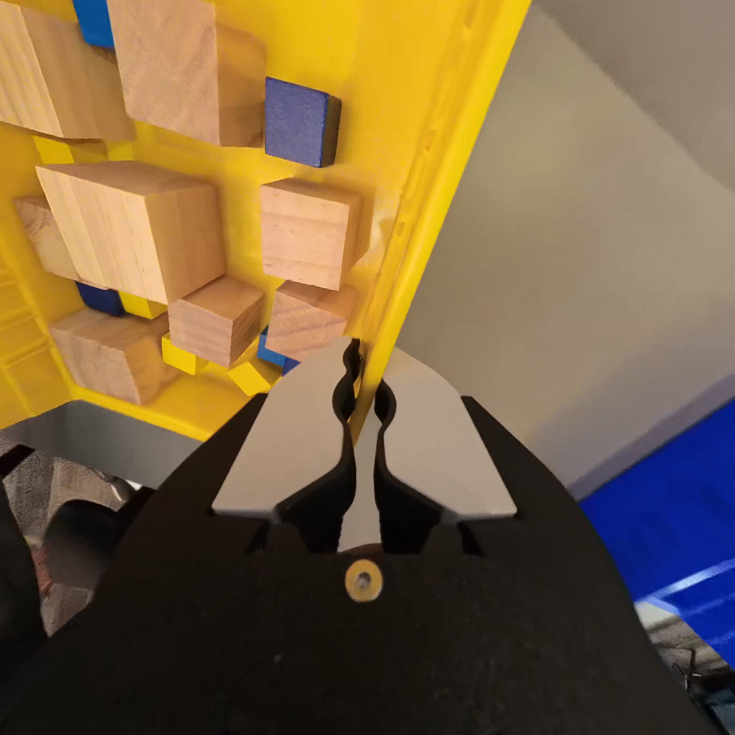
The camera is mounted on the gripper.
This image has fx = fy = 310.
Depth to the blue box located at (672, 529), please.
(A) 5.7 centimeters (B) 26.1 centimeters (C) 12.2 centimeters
B
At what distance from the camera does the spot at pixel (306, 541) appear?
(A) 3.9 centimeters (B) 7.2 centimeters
B
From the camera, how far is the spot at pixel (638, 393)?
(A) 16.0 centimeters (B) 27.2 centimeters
B
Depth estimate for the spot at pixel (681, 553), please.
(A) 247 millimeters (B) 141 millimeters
A
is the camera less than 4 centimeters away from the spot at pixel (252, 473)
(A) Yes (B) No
B
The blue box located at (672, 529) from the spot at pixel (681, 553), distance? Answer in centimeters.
1.9 centimeters
